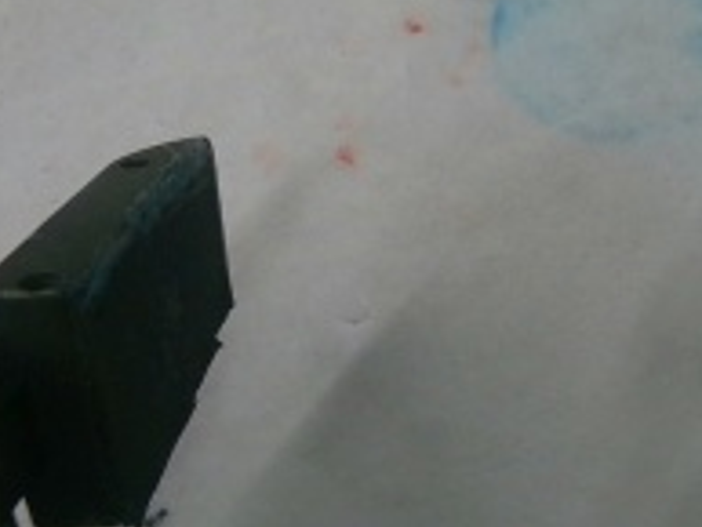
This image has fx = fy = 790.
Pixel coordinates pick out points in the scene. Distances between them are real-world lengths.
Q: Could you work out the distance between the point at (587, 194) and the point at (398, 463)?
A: about 5.0 cm
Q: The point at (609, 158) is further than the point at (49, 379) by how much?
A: about 4.4 cm
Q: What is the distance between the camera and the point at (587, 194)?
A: about 12.0 cm
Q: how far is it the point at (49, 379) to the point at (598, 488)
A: about 6.8 cm
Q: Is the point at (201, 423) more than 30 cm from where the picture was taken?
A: nope
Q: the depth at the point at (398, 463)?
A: about 11.1 cm
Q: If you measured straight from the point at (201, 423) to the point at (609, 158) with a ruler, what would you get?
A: about 7.5 cm
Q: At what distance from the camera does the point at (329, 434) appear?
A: about 11.5 cm
